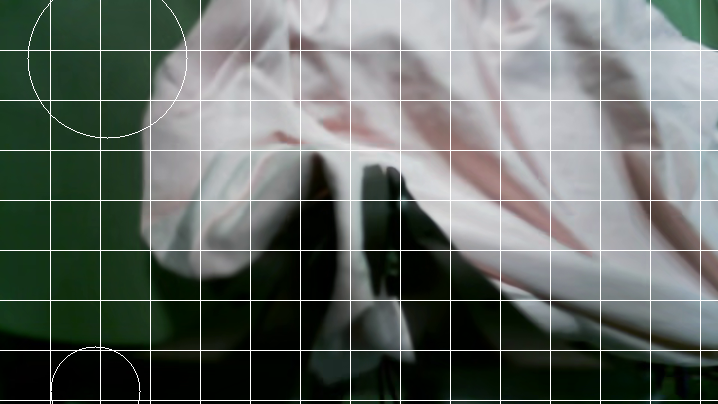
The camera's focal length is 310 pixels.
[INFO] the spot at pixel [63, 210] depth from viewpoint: 15.3 centimetres
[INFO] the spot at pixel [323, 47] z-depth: 18.2 centimetres
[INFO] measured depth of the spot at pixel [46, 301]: 15.1 centimetres
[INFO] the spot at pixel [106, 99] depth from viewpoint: 16.0 centimetres
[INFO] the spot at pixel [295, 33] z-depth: 17.9 centimetres
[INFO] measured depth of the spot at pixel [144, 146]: 15.8 centimetres
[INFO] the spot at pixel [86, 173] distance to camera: 15.7 centimetres
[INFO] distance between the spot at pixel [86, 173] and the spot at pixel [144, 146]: 3.3 centimetres
